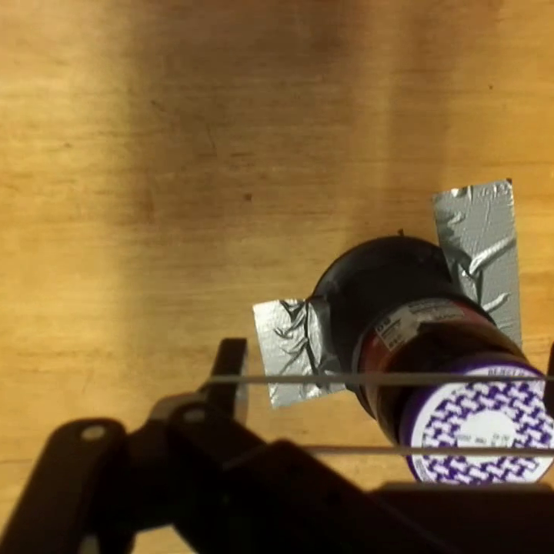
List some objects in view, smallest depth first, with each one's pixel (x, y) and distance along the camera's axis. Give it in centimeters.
- black round holder: [395, 304]; 27.6 cm
- silver duct tape: [475, 225]; 33.7 cm
- silver duct tape: [292, 335]; 34.4 cm

